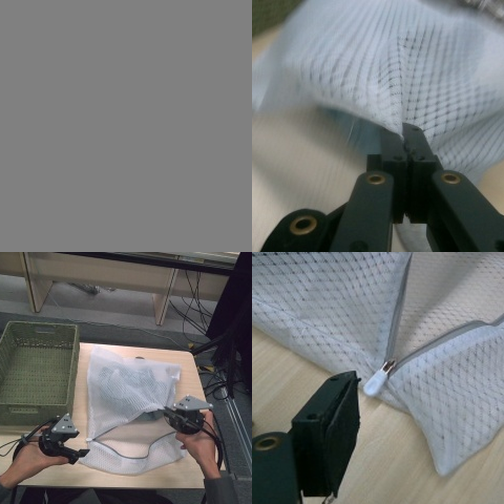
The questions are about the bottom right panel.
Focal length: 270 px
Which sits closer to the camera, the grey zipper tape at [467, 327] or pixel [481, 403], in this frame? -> Pixel [481, 403].
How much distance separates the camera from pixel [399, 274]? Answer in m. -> Roughly 0.165 meters.
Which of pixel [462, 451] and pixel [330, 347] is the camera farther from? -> Pixel [330, 347].
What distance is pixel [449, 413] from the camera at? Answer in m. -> Roughly 0.170 meters.
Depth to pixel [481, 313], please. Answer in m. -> Roughly 0.213 meters.
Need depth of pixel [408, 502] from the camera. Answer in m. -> Roughly 0.156 meters.
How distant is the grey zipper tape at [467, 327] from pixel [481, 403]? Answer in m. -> Roughly 0.064 meters.
